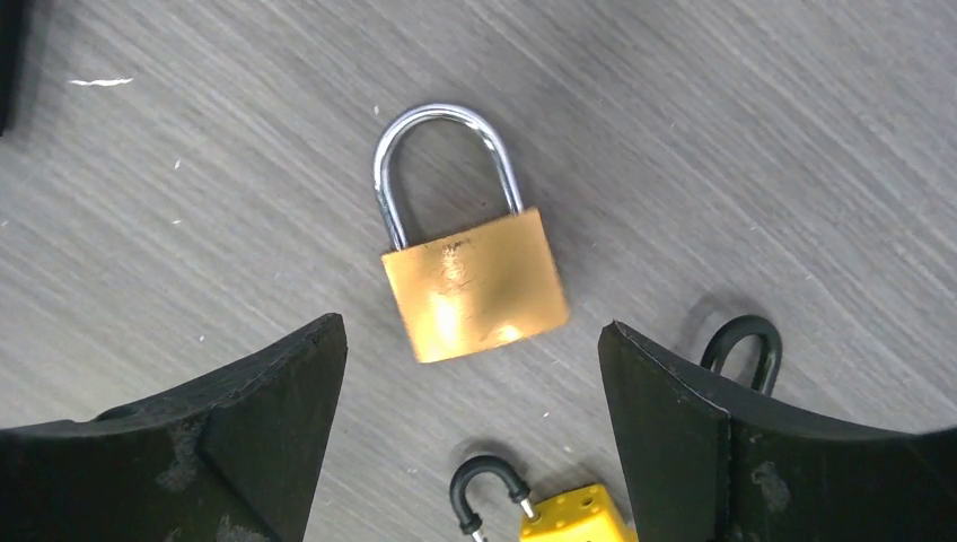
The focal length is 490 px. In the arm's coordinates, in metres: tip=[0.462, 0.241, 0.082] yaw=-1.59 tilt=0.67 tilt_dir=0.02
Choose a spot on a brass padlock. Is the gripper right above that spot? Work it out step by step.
Brass padlock: pixel (474, 288)
Spot straight below the gripper: (477, 290)
Offset right in the image ≈ -0.001 m
Offset up in the image ≈ 0.001 m
Image right, in the arm's axes = (cos(yaw), sin(yaw)) = (cos(-1.59), sin(-1.59)) = (-0.019, -1.000)
Image up, in the arm's axes = (-sin(yaw), cos(yaw)) = (1.000, -0.019)
Move = offset right × image right + offset up × image up = -0.001 × (-0.019, -1.000) + 0.001 × (1.000, -0.019) = (0.001, 0.001) m
New position = tip + move = (0.462, 0.241) + (0.001, 0.001) = (0.463, 0.242) m
Length of the move = √(0.001² + 0.001²) = 0.001 m
Lined up (within 0.02 m)? 0.001 < 0.02, so yes
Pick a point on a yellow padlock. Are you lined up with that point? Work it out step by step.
Yellow padlock: pixel (576, 514)
Spot straight below the gripper: (477, 290)
Offset right in the image ≈ 0.044 m
Offset up in the image ≈ -0.107 m
Image right, in the arm's axes = (cos(yaw), sin(yaw)) = (cos(-1.59), sin(-1.59)) = (-0.019, -1.000)
Image up, in the arm's axes = (-sin(yaw), cos(yaw)) = (1.000, -0.019)
Move = offset right × image right + offset up × image up = 0.044 × (-0.019, -1.000) + (-0.107) × (1.000, -0.019) = (-0.108, -0.042) m
New position = tip + move = (0.462, 0.241) + (-0.108, -0.042) = (0.354, 0.199) m
Length of the move = √((-0.108)² + (-0.042)²) = 0.116 m
Lined up (within 0.02 m)? 0.116 ≥ 0.02, so no
